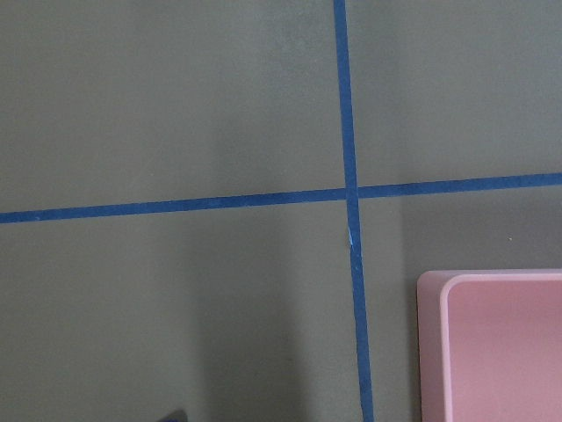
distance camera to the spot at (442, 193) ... 34.2cm
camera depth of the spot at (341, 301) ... 34.7cm
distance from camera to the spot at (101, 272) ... 36.8cm
